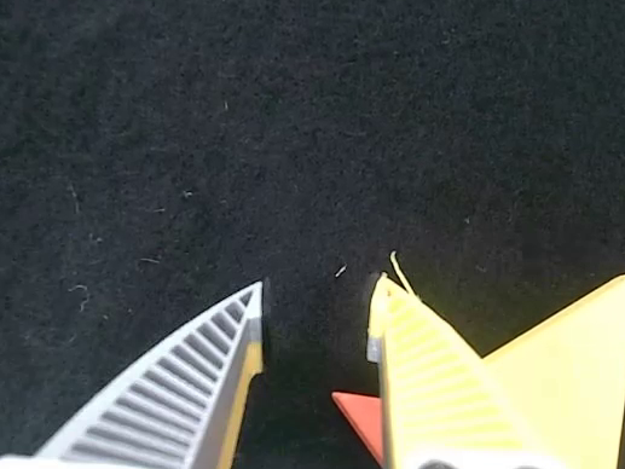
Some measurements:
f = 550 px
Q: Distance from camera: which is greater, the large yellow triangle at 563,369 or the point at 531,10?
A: point at 531,10
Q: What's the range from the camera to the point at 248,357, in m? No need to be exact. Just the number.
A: 0.12
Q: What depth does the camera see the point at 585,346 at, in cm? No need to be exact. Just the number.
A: 15
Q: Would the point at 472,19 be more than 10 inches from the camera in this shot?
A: nope
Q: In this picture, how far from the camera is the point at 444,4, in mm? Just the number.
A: 167
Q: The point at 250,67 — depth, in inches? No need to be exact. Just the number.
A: 6
